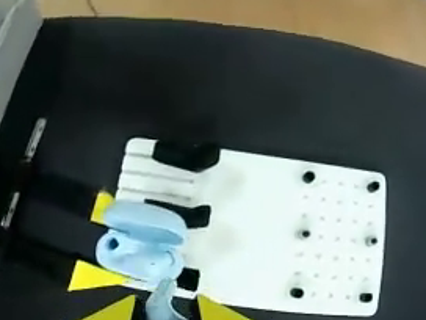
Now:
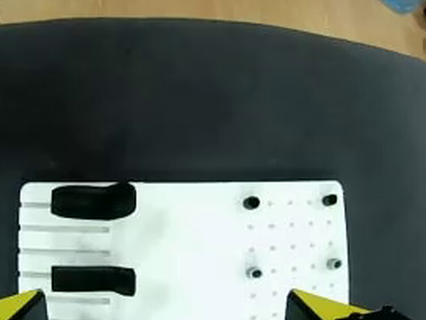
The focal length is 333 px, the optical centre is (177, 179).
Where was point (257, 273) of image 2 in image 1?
[306, 235]
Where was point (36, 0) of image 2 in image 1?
[135, 4]
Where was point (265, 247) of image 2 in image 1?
[316, 215]
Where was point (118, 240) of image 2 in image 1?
[199, 191]
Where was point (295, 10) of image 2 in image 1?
[376, 38]
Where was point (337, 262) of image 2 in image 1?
[373, 240]
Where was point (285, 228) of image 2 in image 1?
[334, 203]
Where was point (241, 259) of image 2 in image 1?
[295, 222]
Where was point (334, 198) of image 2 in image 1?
[377, 186]
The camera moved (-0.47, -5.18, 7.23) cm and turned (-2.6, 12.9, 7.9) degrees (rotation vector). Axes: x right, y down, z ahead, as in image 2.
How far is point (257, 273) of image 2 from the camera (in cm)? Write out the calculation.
Same point in image 1: (306, 235)
Lens distortion: too large to triangulate
Depth by eye ≈ 26.3 cm
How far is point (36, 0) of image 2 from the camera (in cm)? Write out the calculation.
Same point in image 1: (135, 4)
Lens distortion: too large to triangulate
Depth by eye ≈ 120.1 cm
